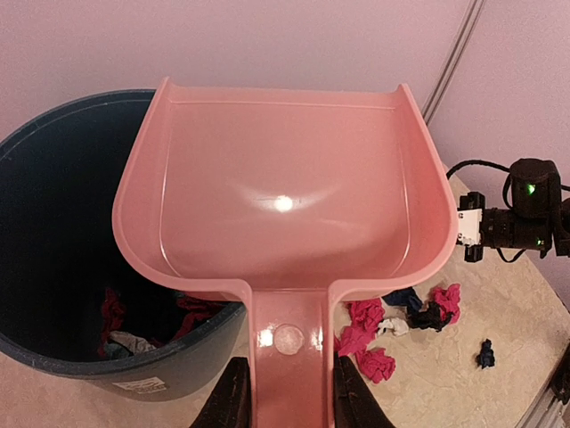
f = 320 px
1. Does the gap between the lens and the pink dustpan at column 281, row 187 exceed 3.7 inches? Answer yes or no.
Yes
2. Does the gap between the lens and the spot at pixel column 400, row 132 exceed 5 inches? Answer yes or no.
Yes
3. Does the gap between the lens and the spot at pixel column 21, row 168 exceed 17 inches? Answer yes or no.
No
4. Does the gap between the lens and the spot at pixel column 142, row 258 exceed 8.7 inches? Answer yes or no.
No
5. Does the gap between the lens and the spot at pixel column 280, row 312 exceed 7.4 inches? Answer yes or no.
No
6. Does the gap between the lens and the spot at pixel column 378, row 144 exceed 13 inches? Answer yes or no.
No
